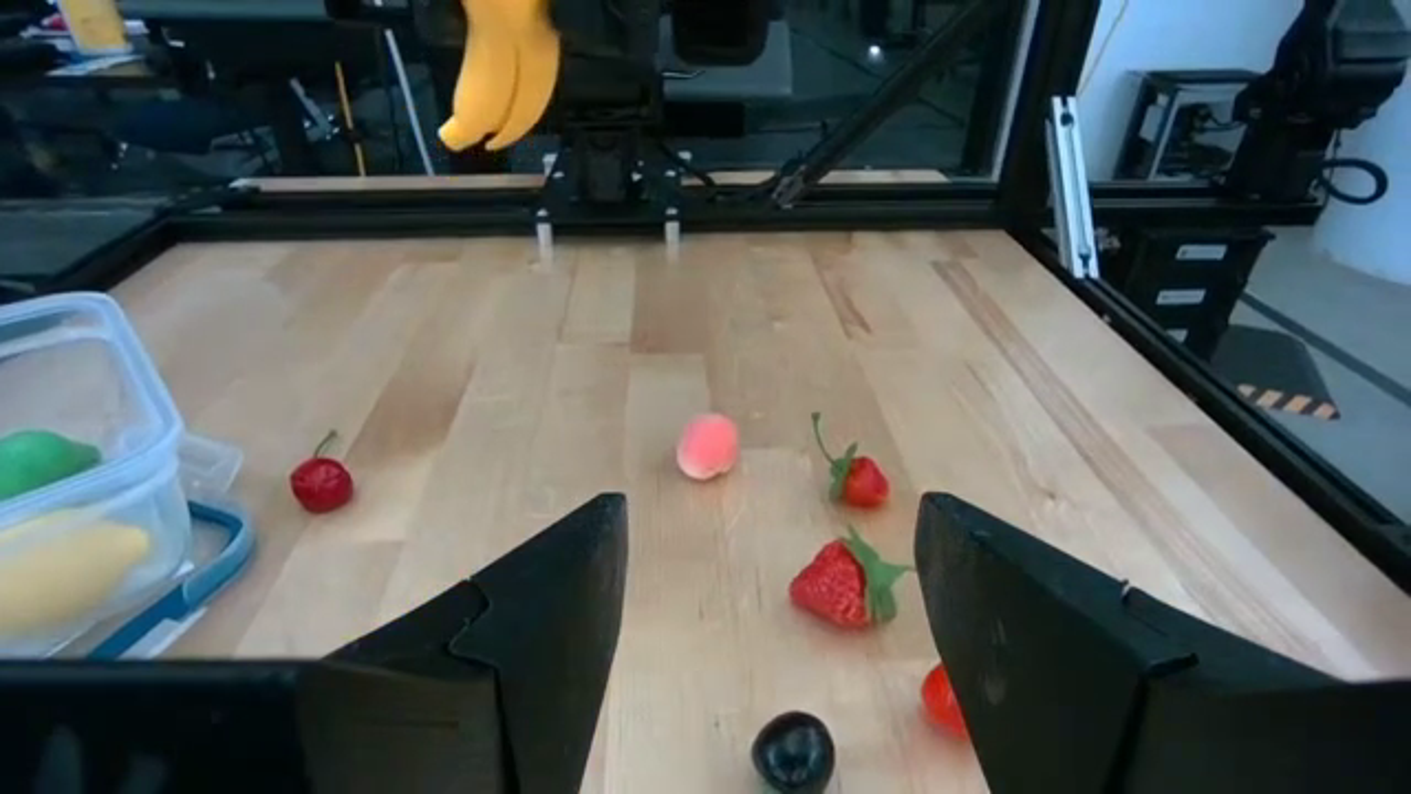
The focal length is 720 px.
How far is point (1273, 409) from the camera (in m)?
1.826
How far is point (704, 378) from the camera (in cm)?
42.7
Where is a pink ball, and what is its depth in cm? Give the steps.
Location: (706, 448)
Endpoints: (708, 413), (708, 479)
Size in the image = 479 − 413 = 66 px
Actual size ≈ 3.2 cm
Depth = focal length × actual size / size in the image = 720 × 3.2 / 66 = 34.9 cm
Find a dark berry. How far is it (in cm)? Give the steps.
Location: (792, 753)
Endpoints: (752, 752), (834, 752)
Size in the image = 834 − 752 = 82 px
Actual size ≈ 2.5 cm
Depth = focal length × actual size / size in the image = 720 × 2.5 / 82 = 22.0 cm
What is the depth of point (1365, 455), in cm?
166.3
